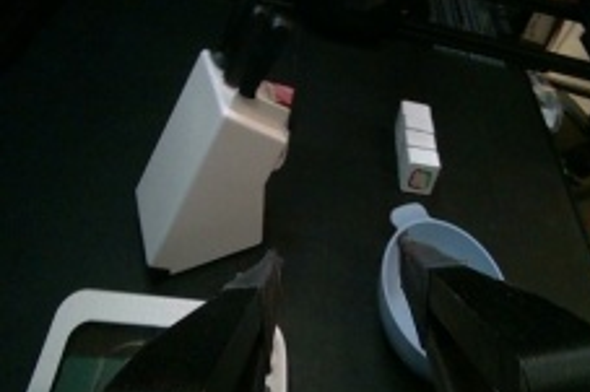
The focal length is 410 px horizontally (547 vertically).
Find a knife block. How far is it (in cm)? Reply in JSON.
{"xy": [201, 188], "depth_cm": 33.4}
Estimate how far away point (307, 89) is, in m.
0.558
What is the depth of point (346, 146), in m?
0.513
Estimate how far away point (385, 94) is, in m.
0.583
